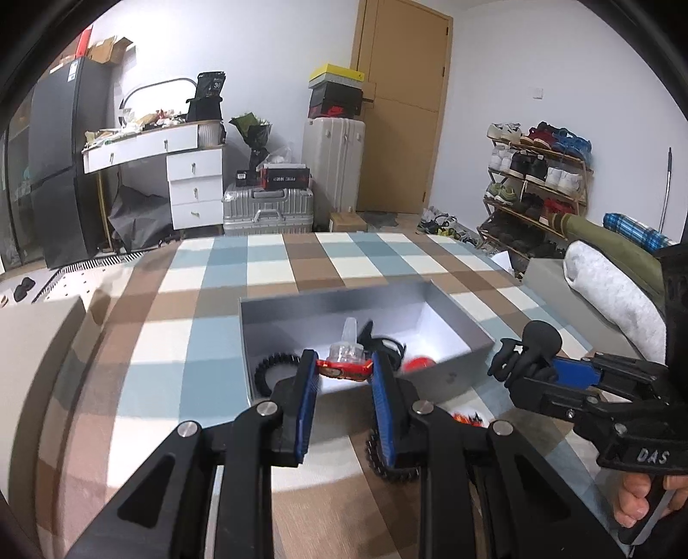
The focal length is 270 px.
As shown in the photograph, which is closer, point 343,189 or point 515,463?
point 515,463

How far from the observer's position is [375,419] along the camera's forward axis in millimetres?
171

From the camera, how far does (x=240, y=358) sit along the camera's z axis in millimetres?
220

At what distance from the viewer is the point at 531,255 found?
3.952 ft

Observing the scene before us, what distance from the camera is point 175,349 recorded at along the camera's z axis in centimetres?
21.3

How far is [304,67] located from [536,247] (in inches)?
74.91

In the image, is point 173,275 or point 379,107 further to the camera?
point 379,107

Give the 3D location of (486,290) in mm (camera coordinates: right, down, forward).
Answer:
(230, -6, 385)

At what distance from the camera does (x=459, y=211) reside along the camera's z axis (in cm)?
194.4

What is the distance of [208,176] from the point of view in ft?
4.08

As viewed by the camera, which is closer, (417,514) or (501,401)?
(417,514)

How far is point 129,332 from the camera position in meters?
0.22

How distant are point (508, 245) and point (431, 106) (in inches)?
55.95

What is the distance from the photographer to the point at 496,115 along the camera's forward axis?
1.35 metres

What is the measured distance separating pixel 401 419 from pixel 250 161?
6.024 feet

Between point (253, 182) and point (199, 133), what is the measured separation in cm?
44.9

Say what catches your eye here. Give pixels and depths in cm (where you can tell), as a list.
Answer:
- black beaded bracelet (274, 367)
- folded blanket (610, 288)
- open grey box (336, 313): 22.8 cm

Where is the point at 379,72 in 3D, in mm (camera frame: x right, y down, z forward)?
(275, -1710, 1502)
